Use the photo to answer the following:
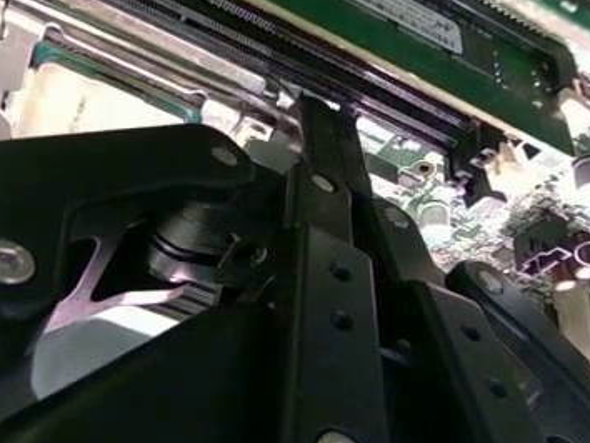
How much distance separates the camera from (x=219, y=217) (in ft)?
0.356

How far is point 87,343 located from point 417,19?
177 millimetres

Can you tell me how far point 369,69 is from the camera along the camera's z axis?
143mm

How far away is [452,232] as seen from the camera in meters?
0.193

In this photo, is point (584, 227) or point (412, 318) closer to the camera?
point (412, 318)

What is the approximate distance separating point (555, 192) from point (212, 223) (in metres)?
0.107

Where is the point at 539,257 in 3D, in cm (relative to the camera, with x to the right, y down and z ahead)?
(6.7, 1.0, 18.5)

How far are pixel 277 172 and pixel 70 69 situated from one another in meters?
0.060

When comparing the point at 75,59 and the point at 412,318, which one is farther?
the point at 75,59

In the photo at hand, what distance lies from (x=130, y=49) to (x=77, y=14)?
0.046ft

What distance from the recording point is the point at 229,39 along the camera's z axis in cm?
14.3

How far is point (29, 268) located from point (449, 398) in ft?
0.171

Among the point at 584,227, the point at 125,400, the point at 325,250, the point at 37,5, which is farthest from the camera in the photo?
the point at 584,227

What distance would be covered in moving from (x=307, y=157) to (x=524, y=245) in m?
0.086

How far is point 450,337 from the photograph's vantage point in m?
0.090

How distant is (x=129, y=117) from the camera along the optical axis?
16.1 centimetres

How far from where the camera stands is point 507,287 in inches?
5.03

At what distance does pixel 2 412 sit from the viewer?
67 millimetres

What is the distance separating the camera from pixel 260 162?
0.127 meters

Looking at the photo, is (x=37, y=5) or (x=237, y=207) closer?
(x=237, y=207)

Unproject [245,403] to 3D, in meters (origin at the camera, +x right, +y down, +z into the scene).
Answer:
(-0.005, 0.020, 0.074)

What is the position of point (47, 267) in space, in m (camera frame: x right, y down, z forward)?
(-0.028, 0.005, 0.074)

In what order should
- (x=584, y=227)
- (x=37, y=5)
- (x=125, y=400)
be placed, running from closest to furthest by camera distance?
(x=125, y=400)
(x=37, y=5)
(x=584, y=227)
